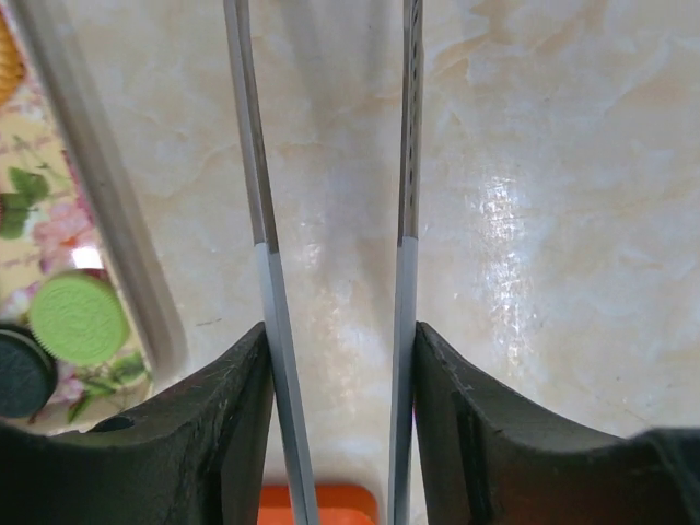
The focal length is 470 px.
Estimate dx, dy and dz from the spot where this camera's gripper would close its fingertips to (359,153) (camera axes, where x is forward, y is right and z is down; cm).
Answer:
(5.1, 0.5, -6.7)

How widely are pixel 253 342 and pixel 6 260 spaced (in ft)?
0.567

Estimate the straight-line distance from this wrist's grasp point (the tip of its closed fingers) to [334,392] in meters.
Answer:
0.092

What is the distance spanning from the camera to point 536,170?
195mm

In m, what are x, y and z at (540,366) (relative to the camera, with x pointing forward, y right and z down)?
(0.217, 0.089, 0.049)

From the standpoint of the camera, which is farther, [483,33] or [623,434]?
[623,434]

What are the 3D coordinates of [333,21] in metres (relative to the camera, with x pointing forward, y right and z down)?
(0.187, -0.007, -0.096)

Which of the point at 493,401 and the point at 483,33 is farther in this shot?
the point at 483,33

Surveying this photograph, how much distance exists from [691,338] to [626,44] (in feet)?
0.427

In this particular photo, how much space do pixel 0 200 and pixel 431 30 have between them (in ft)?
0.664

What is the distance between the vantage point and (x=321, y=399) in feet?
0.762

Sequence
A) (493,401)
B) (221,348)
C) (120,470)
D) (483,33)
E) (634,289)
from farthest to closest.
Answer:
(221,348) → (634,289) → (483,33) → (493,401) → (120,470)

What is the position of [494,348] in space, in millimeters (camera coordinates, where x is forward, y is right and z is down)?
(217, 67, 40)

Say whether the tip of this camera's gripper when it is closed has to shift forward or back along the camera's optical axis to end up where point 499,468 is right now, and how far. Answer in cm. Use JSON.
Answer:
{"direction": "back", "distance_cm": 8.8}

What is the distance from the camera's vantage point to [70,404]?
0.239 meters

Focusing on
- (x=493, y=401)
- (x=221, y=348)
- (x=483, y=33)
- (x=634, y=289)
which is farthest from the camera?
(x=221, y=348)

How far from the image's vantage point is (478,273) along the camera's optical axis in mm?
208

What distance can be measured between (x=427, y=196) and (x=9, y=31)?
0.589 feet

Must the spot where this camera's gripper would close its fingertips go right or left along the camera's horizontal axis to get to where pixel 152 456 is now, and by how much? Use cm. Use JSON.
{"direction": "left", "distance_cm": 2.1}

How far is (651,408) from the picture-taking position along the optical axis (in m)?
0.218

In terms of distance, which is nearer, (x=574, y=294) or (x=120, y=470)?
(x=120, y=470)

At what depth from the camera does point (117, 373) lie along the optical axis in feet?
0.770

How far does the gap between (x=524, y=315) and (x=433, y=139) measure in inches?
3.47

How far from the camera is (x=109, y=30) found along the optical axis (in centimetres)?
19.6

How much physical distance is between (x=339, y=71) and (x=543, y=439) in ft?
0.547

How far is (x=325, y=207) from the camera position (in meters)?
0.207

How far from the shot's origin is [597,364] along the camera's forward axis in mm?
214
